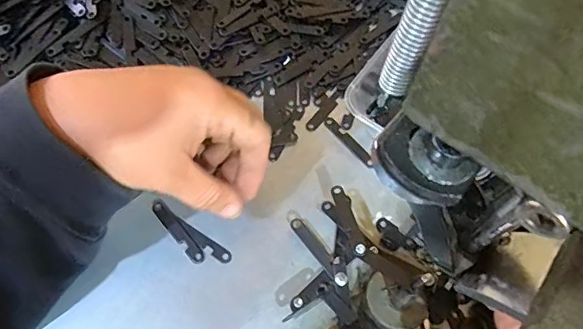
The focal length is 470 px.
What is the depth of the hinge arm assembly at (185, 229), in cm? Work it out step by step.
Endpoints: (152, 204), (229, 262)
True size ≈ 6.4 cm
Size in the image = √((229 - 152)² + (262 - 204)²) = 96 px
Distance from the camera = focal length × true size / size in the image = 470 × 6.4 / 96 = 31.3 cm
